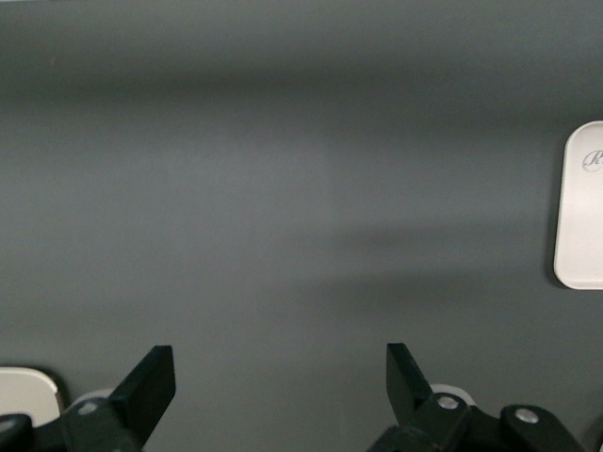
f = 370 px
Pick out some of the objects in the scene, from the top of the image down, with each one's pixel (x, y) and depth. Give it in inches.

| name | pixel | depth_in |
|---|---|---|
| white rectangular plastic case | [578, 255] | 19.2 |
| white rounded object | [31, 392] | 19.3 |

